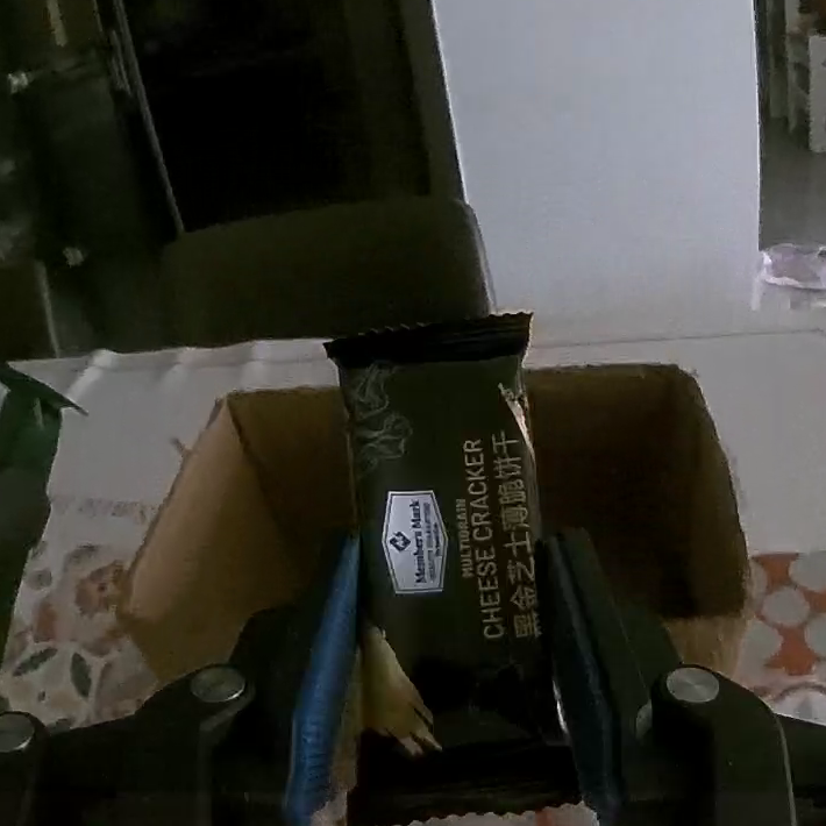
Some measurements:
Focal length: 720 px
Q1. Moving the dark packet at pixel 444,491 so it sits at the cardboard box at pixel 632,465: farther from the camera, or closer to the camera?
A1. farther

Q2. I'm trying to figure out the layout here. Is the cardboard box at pixel 632,465 on the left or the right of the dark packet in the photo?
A2. right

Q3. Is the width of the dark packet smaller than 1.6 centimeters?
A3. no

